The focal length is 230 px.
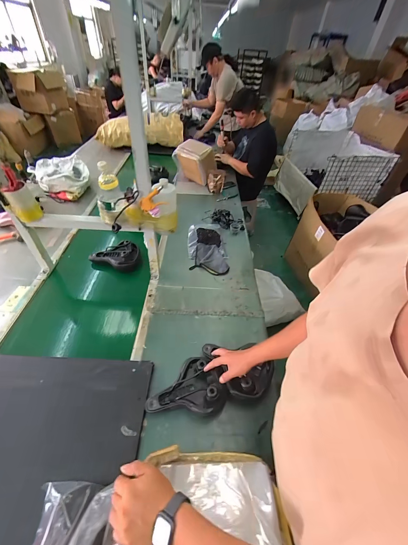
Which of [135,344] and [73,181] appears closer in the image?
[135,344]

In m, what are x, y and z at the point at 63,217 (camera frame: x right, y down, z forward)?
(-0.570, -0.223, 0.936)

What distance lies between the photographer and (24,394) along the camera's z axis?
0.688 metres

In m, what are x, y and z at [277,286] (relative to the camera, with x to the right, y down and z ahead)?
(0.549, 0.103, 1.730)

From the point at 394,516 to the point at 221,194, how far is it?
5.726 feet

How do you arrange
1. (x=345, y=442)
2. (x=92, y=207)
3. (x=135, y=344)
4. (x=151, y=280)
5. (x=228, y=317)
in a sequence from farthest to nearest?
(x=92, y=207), (x=151, y=280), (x=228, y=317), (x=135, y=344), (x=345, y=442)

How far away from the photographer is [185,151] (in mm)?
1676

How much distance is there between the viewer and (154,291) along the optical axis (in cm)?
106.4

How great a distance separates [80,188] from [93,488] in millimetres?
1590

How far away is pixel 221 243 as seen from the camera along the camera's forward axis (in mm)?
1351

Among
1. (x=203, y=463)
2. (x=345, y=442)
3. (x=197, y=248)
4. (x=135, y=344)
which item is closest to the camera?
(x=345, y=442)

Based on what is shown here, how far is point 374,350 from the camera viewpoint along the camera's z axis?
0.682ft

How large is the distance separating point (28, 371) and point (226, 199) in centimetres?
147.1

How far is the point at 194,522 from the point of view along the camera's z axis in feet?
1.228

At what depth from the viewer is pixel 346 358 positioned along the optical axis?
0.239 metres

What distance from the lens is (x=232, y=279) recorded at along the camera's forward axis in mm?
1145

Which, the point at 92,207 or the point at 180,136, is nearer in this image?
the point at 92,207

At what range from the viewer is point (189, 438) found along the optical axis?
0.681 m

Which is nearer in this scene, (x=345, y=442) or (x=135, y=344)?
(x=345, y=442)

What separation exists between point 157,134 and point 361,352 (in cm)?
249.2

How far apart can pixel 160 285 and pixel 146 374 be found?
1.359 feet

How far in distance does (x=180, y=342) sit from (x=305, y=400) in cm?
64.9

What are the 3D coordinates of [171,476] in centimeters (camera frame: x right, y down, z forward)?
(-8.8, 55.2, 62.3)
